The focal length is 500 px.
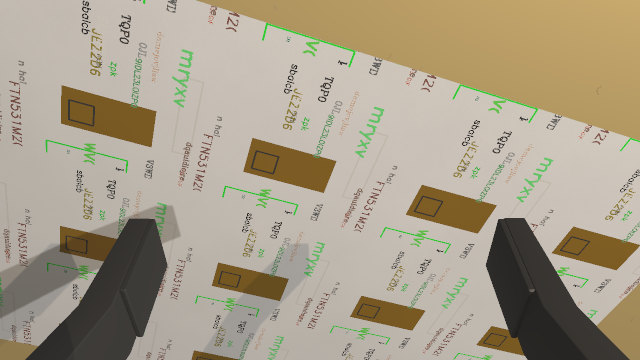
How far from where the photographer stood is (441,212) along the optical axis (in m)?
0.210

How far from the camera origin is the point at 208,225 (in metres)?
0.217

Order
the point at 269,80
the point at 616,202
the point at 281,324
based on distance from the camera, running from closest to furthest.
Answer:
1. the point at 269,80
2. the point at 616,202
3. the point at 281,324

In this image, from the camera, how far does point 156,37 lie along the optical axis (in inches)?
6.60

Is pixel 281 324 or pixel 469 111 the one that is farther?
pixel 281 324

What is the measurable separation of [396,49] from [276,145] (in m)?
0.058

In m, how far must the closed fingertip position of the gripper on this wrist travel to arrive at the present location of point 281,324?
0.141

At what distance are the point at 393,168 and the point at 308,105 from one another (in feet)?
0.142

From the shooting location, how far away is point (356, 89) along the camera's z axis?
17.7 centimetres

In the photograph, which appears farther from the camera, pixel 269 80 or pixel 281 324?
pixel 281 324

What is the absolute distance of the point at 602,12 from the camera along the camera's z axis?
0.160 metres

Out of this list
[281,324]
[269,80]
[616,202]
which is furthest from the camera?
[281,324]

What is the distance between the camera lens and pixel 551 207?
207 millimetres

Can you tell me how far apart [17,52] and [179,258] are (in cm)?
10.6

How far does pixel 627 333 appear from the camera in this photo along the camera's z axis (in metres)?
0.254

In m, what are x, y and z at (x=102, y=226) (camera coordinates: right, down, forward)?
(-0.096, 0.020, 0.218)

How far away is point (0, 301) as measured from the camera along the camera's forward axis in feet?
0.817

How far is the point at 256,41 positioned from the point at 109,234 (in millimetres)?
114

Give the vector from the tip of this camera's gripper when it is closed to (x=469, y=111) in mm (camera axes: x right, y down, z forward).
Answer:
(53, -41, 53)

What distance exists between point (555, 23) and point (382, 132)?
6.8 centimetres

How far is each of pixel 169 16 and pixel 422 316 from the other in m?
0.180

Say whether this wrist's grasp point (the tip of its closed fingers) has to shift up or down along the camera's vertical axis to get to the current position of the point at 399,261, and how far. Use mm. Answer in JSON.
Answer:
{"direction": "down", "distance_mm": 21}

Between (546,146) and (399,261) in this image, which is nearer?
(546,146)

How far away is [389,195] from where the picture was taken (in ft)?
0.672

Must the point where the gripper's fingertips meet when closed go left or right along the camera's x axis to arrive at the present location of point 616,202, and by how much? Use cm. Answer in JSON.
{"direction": "right", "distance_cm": 12.1}

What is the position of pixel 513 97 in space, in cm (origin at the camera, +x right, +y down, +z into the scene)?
(7.0, -3.0, 17.8)

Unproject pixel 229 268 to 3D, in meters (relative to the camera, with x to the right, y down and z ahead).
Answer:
(-0.042, 0.041, 0.232)
